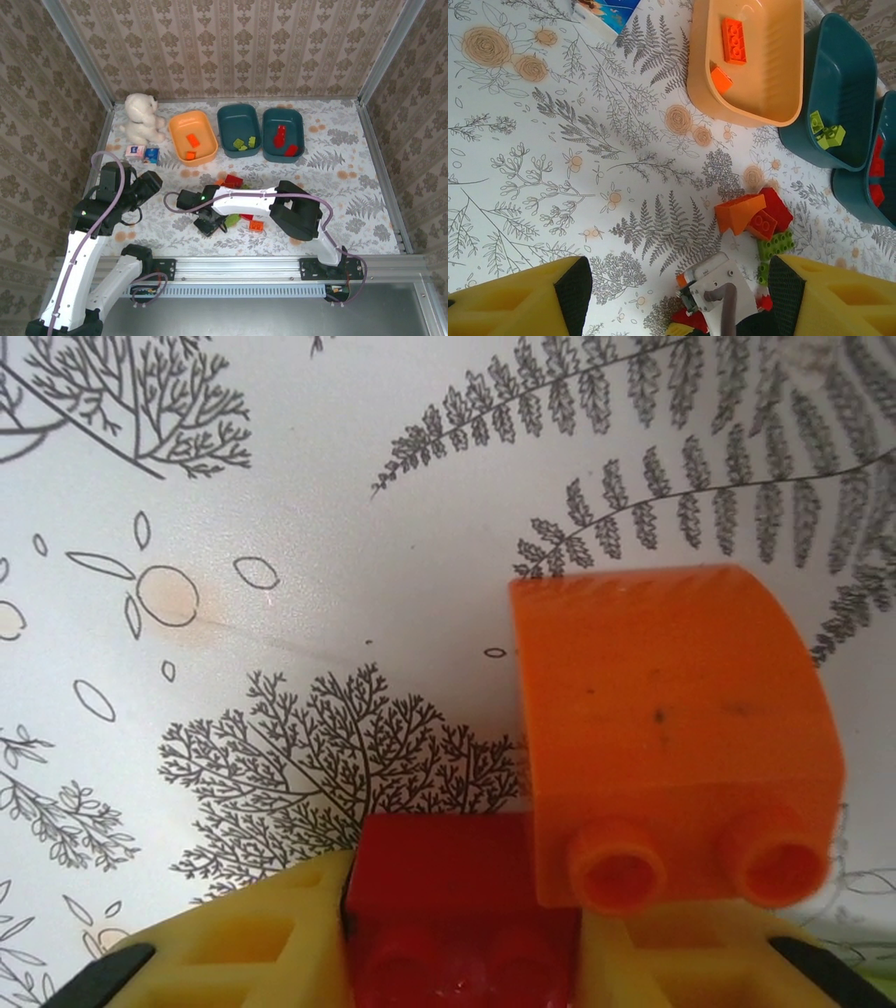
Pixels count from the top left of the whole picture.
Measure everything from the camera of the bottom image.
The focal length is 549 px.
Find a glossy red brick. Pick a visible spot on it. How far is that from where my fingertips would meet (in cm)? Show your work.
Where the fingertips would meet: at (458, 879), depth ≈ 9.3 cm
Glossy red brick: at (446, 875), depth ≈ 7.8 cm
Ahead = object depth − fingertip depth = 7.8 − 9.3 = -1.5 cm
Right of the fingertips ≈ -0.2 cm
Down from the fingertips ≈ -0.6 cm
Total distance = √(ahead² + right² + down²) = √((-1.5)² + (-0.2)² + (-0.6)²) = 1.6 cm
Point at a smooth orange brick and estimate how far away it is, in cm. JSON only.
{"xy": [673, 742], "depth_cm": 5.7}
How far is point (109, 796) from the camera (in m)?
0.091
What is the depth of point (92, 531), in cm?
7.5
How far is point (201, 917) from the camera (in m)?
0.068
